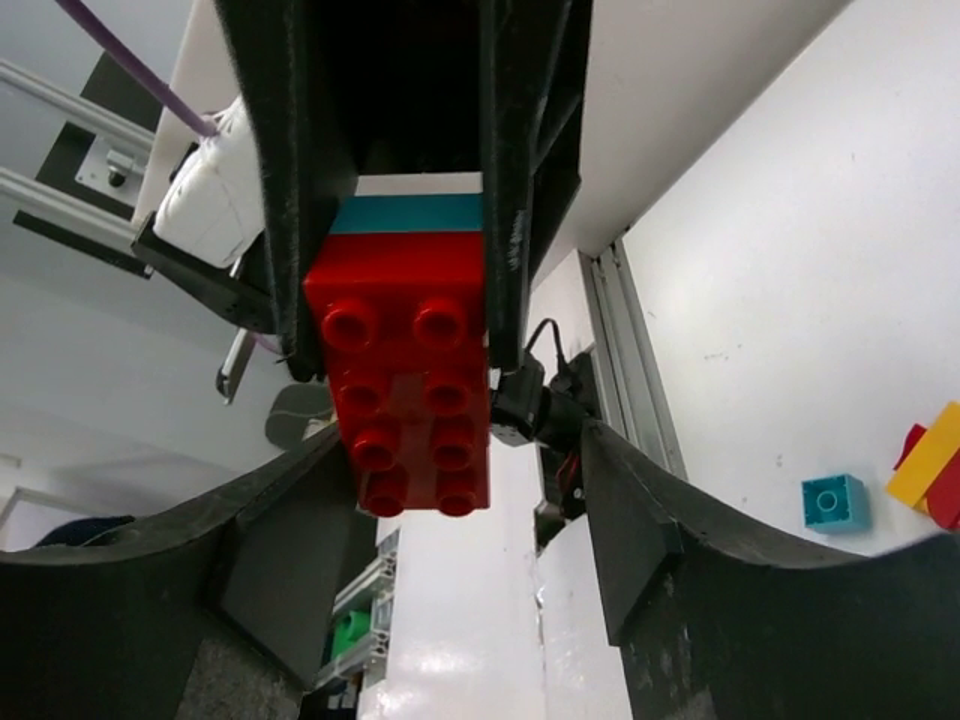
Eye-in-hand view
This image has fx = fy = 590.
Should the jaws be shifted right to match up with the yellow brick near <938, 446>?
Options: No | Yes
Yes
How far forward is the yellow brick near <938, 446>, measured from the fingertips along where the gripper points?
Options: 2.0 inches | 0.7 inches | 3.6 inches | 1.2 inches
3.6 inches
